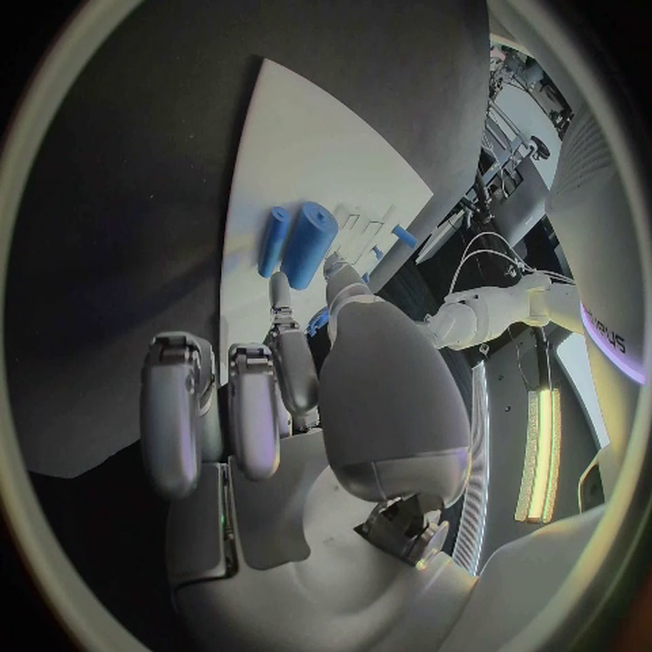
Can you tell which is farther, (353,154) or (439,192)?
(439,192)

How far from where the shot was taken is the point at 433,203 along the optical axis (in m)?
0.357

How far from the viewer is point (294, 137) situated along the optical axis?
0.084 meters

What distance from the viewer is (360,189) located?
16.0cm

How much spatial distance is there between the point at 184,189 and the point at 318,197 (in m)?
0.100

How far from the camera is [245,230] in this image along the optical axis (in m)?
0.114

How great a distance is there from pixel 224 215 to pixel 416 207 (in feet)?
1.101

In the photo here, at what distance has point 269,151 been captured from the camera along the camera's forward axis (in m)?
0.082

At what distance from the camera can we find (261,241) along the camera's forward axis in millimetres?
133

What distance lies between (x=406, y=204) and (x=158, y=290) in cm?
33.0

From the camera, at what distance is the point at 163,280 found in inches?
3.77

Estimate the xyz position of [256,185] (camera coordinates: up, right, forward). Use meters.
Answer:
(0.067, -0.039, 0.094)

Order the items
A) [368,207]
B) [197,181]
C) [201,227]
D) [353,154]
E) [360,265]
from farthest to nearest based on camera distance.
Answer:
[360,265] > [368,207] > [353,154] > [201,227] > [197,181]

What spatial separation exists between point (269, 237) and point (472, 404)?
3.024m

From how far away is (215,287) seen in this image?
0.139 m

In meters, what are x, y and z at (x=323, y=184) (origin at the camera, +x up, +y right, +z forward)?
(0.089, 0.002, 0.128)

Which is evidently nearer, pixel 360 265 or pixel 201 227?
pixel 201 227

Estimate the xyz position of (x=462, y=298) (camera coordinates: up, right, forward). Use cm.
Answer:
(5.3, 34.8, 36.9)

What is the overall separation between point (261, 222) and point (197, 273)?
57 mm

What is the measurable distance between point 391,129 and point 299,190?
96 mm

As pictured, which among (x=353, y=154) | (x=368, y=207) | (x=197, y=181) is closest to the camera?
(x=197, y=181)

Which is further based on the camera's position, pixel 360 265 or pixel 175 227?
pixel 360 265

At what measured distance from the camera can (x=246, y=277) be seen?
15.4 centimetres
